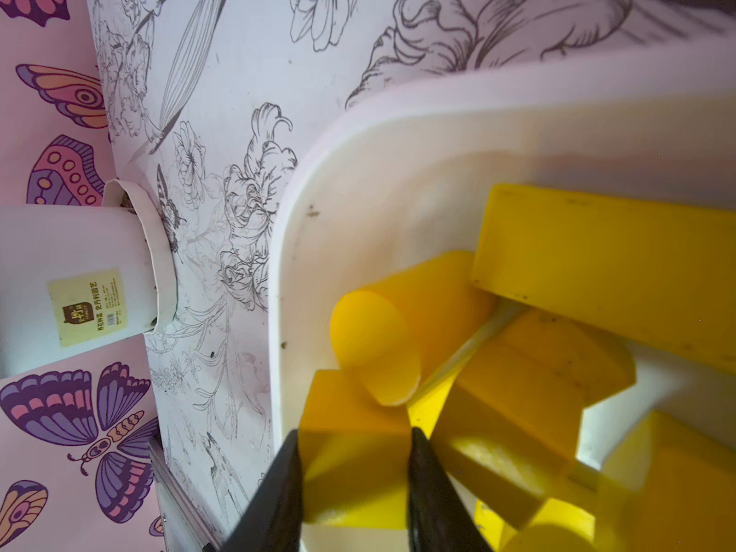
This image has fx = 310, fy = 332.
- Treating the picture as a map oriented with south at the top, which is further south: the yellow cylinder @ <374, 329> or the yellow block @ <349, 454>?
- the yellow cylinder
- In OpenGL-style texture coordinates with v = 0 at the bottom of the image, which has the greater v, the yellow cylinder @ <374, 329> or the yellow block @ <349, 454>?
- the yellow cylinder
